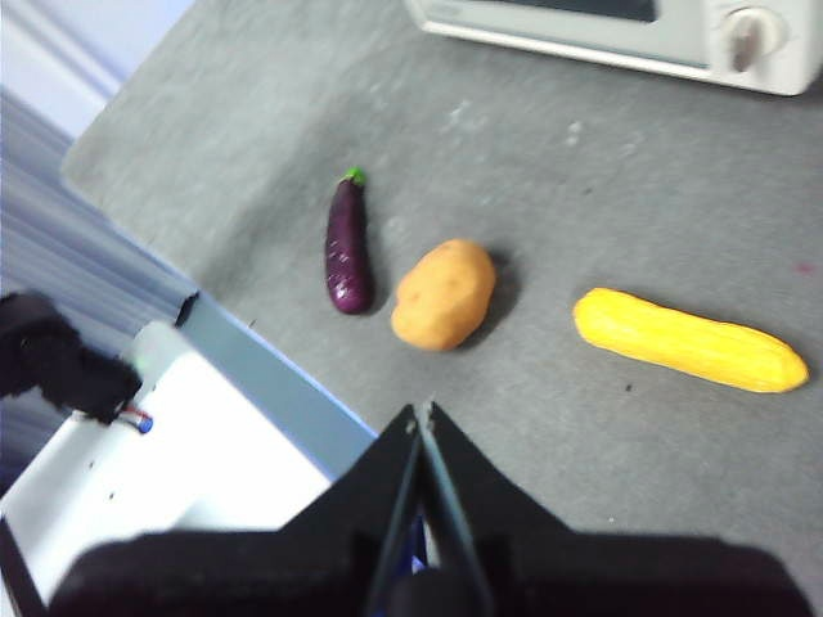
### Please say if the yellow vegetable at pixel column 729, row 354 is on the left or right of the tool.
right

### State the lateral offset of the eggplant at pixel column 350, row 282 with respect to the gripper tips.
5.8 cm to the left

### Give the along-axis distance from the fingertip plane to the yellow vegetable at pixel column 729, row 354.
18.4 cm

### if the hand moves 50 cm straight ahead, does it still fall short of the eggplant at pixel column 350, row 282
nope

